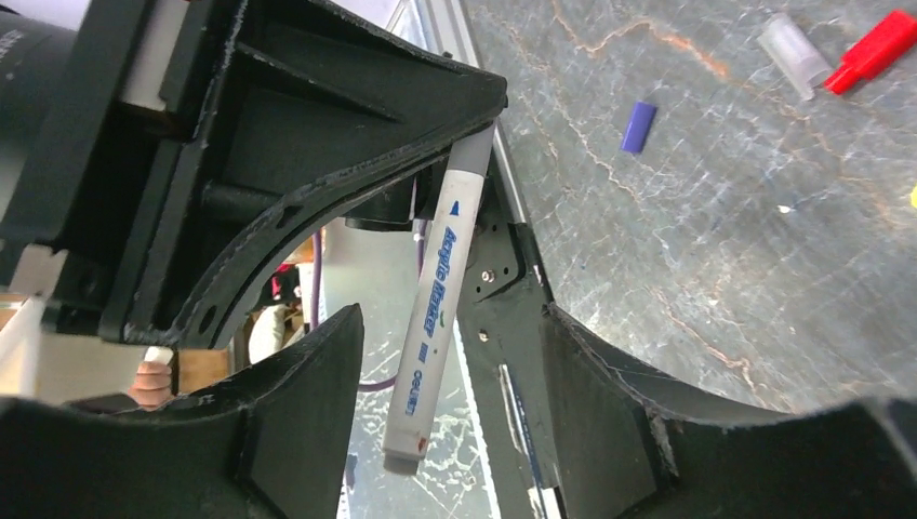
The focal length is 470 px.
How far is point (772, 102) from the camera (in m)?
0.233
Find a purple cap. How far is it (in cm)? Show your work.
Location: (645, 110)
Edges: (629, 152), (647, 103)
Size in the image = √((647 − 629)² + (152 − 103)²) = 52 px
Physical size ≈ 3.0 cm
Distance = focal length × physical size / size in the image = 470 × 3.0 / 52 = 27.1 cm
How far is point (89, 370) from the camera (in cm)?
11.7
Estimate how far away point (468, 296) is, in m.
0.426
